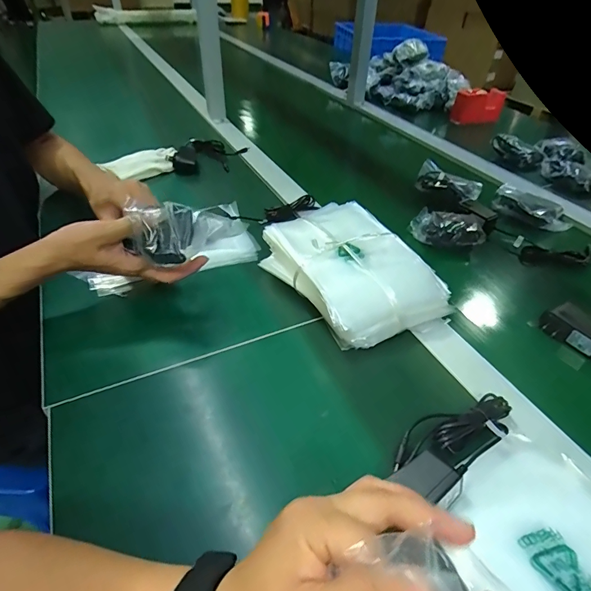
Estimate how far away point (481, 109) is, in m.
1.101
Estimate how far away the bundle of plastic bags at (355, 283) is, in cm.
51.9
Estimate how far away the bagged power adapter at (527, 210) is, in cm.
72.5
